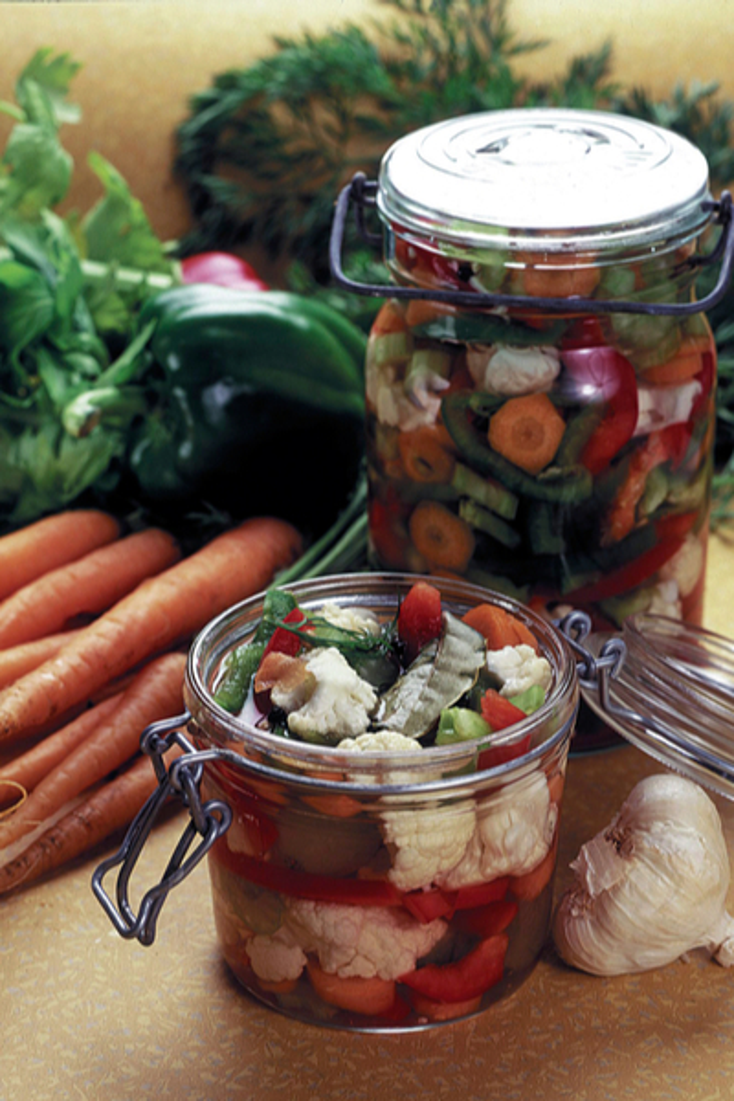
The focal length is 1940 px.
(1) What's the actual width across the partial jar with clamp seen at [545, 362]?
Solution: 0.110 m.
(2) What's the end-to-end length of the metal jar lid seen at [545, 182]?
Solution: 0.103 m.
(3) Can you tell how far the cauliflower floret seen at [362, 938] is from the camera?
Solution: 0.515 m.
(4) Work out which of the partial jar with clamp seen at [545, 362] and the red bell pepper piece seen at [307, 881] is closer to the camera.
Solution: The red bell pepper piece.
